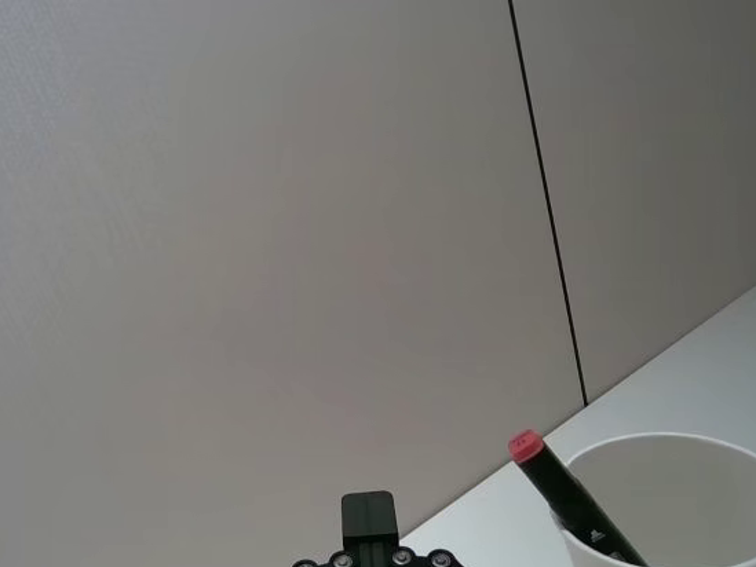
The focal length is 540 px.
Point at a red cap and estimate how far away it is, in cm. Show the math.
Position in the image: (526, 445)
Endpoints: (510, 453), (540, 438)
Size in pixels = √((540 - 510)² + (453 - 438)²) = 34 px
Physical size ≈ 1.3 cm
Distance from the camera = focal length · physical size / size in pixels = 540 · 1.3 / 34 = 20.6 cm
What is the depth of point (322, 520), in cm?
37.1
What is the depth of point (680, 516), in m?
0.253
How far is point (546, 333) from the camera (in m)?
0.460
